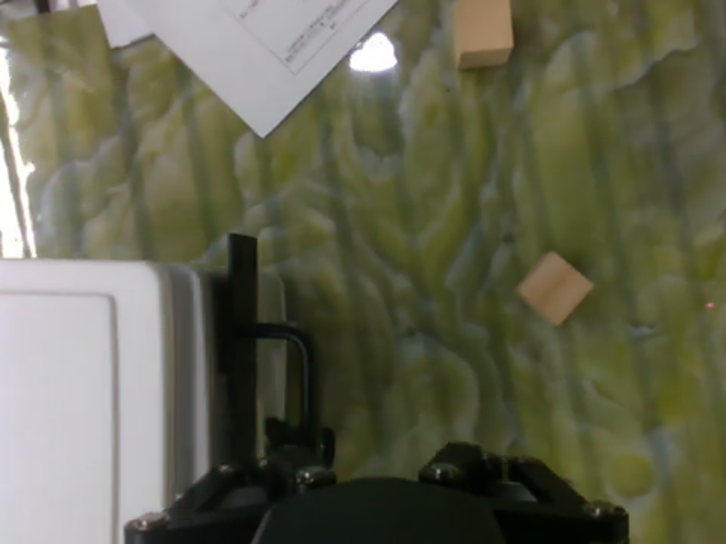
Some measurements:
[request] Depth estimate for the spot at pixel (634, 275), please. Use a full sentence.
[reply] Measured from the camera, the spot at pixel (634, 275) is 40.0 centimeters away.
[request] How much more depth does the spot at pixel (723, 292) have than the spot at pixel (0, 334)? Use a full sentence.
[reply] From the camera, the spot at pixel (723, 292) is more distant than the spot at pixel (0, 334) by 17.8 centimeters.
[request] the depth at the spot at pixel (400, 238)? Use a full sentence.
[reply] The range from the camera to the spot at pixel (400, 238) is 41.1 centimeters.
